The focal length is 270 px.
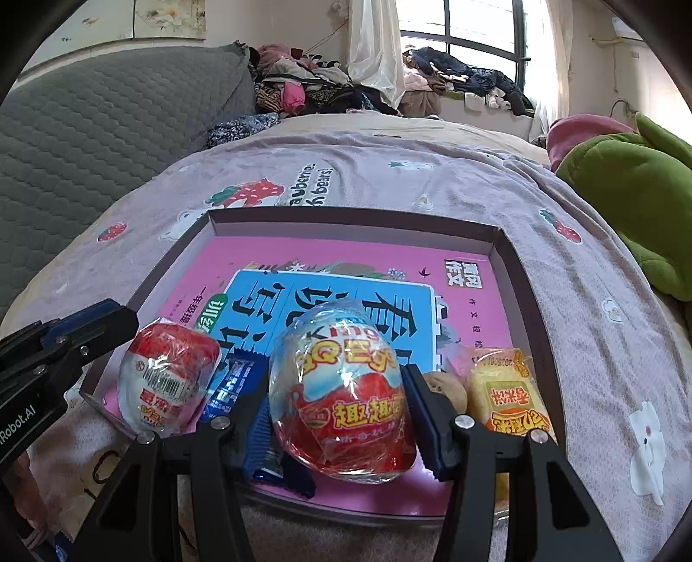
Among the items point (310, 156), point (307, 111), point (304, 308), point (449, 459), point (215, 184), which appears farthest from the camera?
point (307, 111)

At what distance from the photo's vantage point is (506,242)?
0.196m

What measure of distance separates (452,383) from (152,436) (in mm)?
130

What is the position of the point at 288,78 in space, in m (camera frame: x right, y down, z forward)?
(-0.335, -1.358, 1.151)

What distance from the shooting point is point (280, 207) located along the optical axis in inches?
9.51

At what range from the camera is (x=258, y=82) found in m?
1.134

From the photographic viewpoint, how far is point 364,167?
0.385 metres

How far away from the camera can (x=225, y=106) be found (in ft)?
2.964

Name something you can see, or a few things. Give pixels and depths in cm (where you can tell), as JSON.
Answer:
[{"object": "blue packet", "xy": [232, 385], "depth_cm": 12.4}, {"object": "pink book", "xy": [260, 260], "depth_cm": 23.2}, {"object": "grey quilted headboard", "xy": [87, 130]}, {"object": "blue-and-red wrapped egg", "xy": [342, 394], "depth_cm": 7.6}, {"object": "shallow grey tray", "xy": [355, 216], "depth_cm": 23.4}, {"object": "red-and-white wrapped egg", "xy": [167, 383], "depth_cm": 10.9}]

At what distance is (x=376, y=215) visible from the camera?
0.230 metres

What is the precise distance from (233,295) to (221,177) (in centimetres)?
32.3

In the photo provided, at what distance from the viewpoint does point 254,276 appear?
0.218 metres

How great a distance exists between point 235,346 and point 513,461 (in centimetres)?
16.9

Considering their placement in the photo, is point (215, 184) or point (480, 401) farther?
point (215, 184)

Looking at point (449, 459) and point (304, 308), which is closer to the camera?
point (449, 459)

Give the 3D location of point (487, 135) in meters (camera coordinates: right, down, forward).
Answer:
(0.593, -0.686, 0.815)

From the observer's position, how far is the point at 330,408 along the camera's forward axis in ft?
0.246
